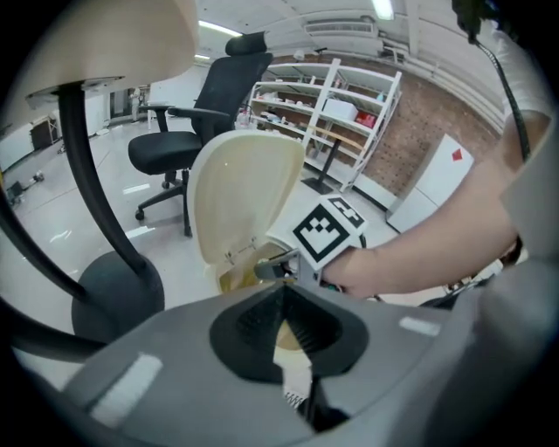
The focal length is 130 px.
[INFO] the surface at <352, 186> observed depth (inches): 86
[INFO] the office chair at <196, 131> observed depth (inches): 27
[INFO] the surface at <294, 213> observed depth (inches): 45
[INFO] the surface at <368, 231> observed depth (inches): 49
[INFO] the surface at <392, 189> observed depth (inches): 70
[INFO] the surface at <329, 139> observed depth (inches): 86
